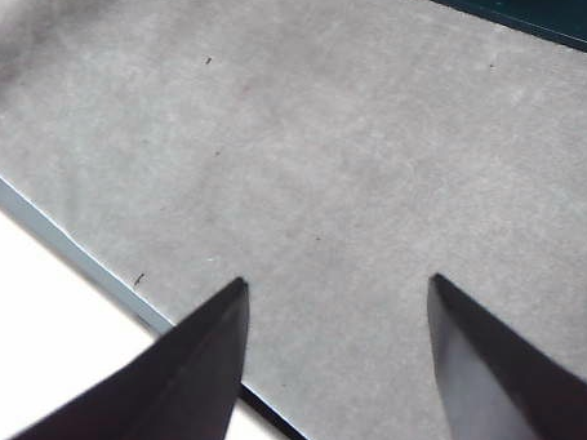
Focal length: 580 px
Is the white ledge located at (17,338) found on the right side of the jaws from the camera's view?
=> no
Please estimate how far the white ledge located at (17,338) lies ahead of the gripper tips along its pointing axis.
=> I'd say 20.4 centimetres.
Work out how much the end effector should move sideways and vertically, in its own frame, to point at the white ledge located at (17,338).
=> You'd move 20.5 centimetres left and 17.3 centimetres down.
